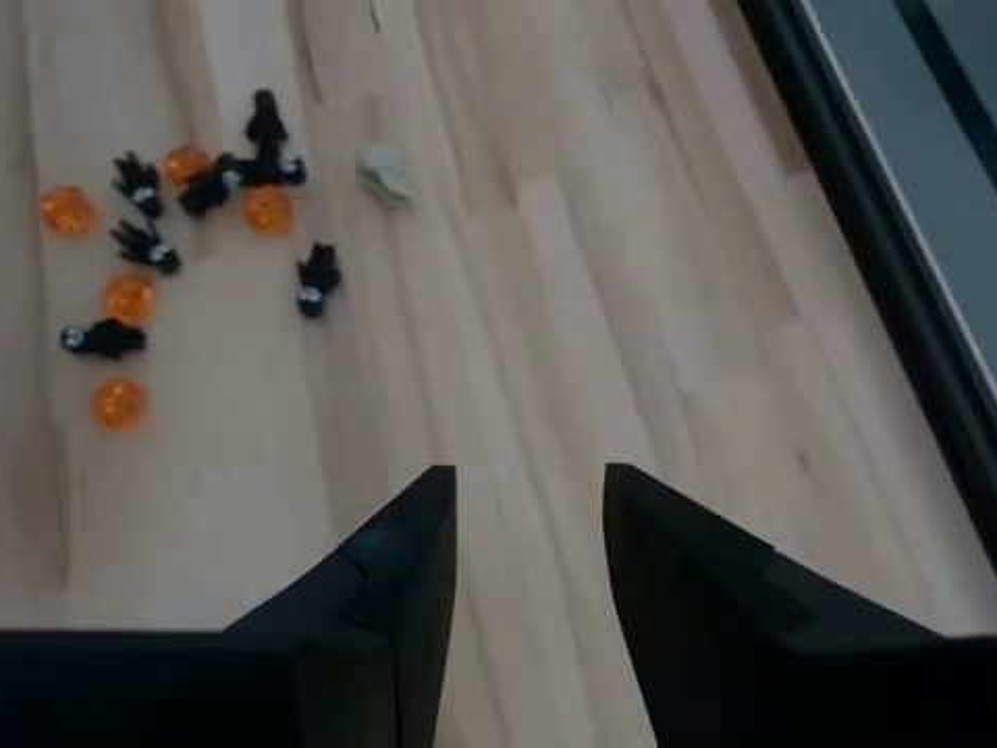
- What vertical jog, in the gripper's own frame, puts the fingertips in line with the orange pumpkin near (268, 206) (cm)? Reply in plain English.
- 1.7 cm up relative to the gripper axis.
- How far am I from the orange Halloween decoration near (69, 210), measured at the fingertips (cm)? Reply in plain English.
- 31.4 cm away.
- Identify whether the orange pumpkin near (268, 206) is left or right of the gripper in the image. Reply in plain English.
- Left, that's it.
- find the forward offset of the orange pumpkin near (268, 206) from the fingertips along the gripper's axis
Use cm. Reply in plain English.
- Close to 24.3 cm.
